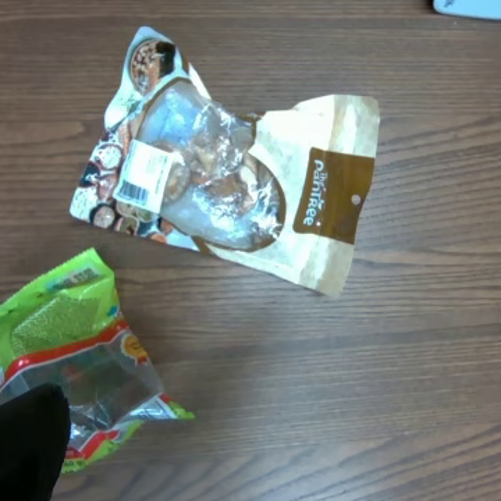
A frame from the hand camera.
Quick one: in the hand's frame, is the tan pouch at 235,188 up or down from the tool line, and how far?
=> Shift 3.9 cm down.
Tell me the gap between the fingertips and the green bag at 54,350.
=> Around 27.0 cm to the green bag at 54,350.
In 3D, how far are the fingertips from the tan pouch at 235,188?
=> roughly 27.7 cm
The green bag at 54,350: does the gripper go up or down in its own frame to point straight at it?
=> It's down.
